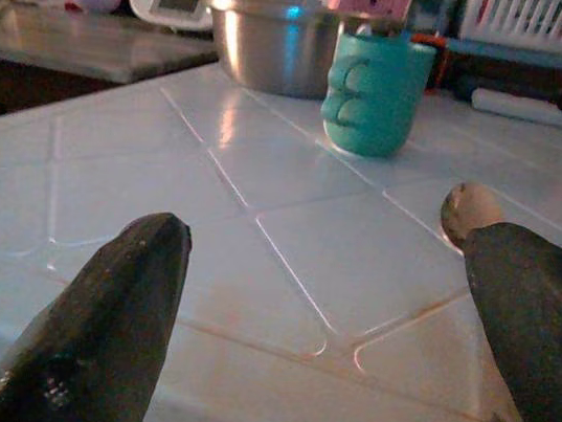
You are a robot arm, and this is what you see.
Can you tell if the white basket @ (547, 8) is more than 40 inches away from the camera? True or false?
false
How far does the camera sit from the spot at pixel (234, 218)? Use inches. Number only.
9.2
Compute the depth of the spot at pixel (105, 147) in camera coordinates. Use inches. Number only.
11.8
Give me the range from the camera to the spot at pixel (243, 419). Use inches. Number only.
5.2
How far would I have to move to get from the white basket @ (547, 8) to the spot at pixel (243, 419) in a straight line? Use inches. Number only.
29.7
Camera-to-spot at pixel (317, 409) range? Use inches. Number only.
5.4
